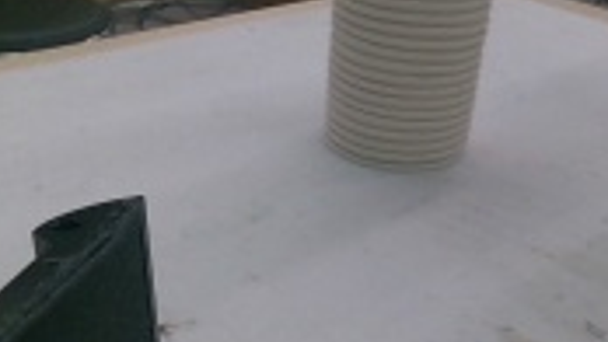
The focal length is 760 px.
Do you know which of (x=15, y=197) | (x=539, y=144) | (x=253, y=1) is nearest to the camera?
(x=15, y=197)

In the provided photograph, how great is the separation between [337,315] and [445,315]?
0.04 m

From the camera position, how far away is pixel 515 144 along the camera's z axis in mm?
388

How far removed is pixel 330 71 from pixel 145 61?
0.493 feet

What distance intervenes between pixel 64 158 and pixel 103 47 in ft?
0.50

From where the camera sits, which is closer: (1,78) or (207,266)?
(207,266)

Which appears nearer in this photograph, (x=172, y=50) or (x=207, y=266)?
(x=207, y=266)

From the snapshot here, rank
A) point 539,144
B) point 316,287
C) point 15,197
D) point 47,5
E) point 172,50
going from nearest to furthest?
point 316,287, point 15,197, point 539,144, point 172,50, point 47,5

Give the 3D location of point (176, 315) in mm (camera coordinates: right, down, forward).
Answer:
(-42, 48, 253)

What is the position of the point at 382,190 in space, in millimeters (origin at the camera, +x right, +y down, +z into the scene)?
(35, 9, 337)

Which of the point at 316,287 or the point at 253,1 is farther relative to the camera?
the point at 253,1

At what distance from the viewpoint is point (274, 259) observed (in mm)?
284

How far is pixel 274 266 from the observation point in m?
0.28

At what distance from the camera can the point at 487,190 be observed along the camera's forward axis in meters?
0.34

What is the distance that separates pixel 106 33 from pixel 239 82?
33.75 inches

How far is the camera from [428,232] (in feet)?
1.01

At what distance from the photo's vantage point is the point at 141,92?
42.6 centimetres

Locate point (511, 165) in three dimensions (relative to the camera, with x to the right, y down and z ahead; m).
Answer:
(0.102, -0.002, 0.365)

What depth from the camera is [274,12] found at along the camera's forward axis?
577mm

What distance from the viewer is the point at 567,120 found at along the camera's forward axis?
0.42m

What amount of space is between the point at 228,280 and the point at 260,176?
8.0 cm

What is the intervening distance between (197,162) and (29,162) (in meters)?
0.07

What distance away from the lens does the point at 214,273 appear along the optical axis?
0.903 ft
